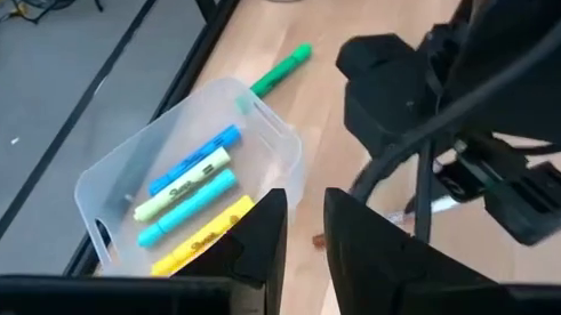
left or right the tub near (111, 178): left
fingertip plane to the tub near (111, 178) (mm): 256
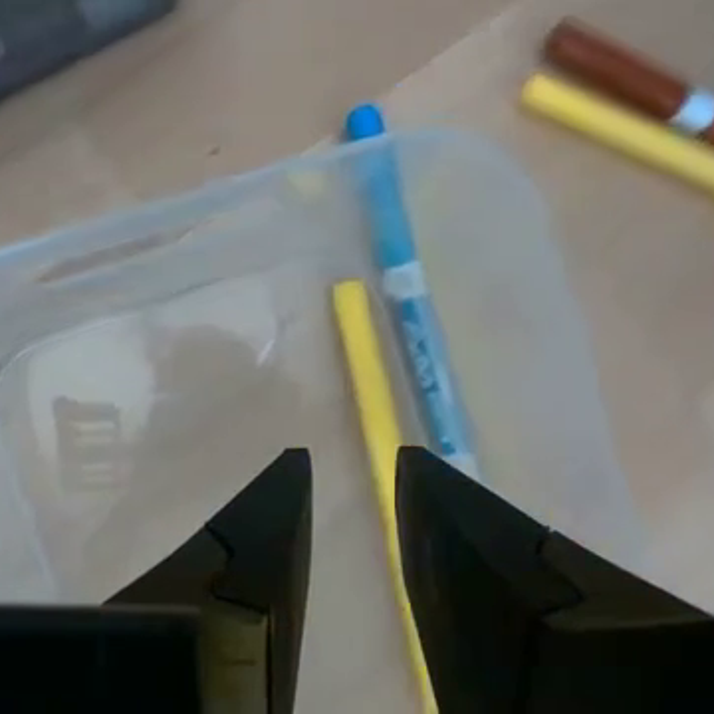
left or right the blue marker near (405, 316): right
fingertip plane to the yellow marker near (365, 387) (mm): 83
